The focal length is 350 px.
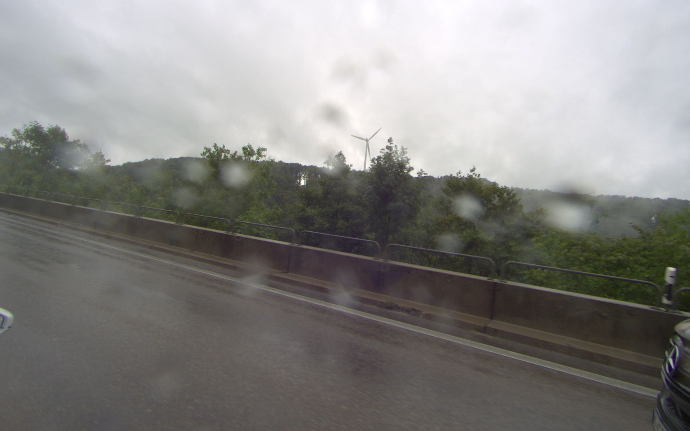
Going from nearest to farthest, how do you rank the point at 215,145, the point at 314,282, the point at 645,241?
the point at 314,282 → the point at 645,241 → the point at 215,145

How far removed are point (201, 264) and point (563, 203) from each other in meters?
18.2

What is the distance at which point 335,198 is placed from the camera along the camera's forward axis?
15.9 metres

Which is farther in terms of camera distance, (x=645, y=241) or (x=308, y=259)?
(x=645, y=241)

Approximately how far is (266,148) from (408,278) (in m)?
24.7

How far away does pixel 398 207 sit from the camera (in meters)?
12.8

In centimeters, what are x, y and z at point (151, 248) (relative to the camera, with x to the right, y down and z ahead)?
(-609, 69, 1110)

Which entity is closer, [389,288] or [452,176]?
[389,288]

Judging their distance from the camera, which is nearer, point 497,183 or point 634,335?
point 634,335

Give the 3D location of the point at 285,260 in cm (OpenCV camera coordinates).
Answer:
(-159, 89, 929)

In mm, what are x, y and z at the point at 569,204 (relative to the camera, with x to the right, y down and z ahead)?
(11721, -1058, 18668)

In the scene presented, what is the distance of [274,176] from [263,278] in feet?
69.0

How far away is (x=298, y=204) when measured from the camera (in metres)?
18.9

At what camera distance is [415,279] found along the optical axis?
7.49 metres

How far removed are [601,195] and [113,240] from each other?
69.1 feet

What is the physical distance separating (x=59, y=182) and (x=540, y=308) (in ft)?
120

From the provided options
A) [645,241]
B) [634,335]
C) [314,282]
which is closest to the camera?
[634,335]

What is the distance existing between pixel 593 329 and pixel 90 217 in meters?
17.1

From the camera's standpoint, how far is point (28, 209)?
1735 centimetres

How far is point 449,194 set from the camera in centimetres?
1676

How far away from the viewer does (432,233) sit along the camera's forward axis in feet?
60.2

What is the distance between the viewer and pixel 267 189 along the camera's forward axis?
1150 inches

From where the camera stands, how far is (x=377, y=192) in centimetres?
1309
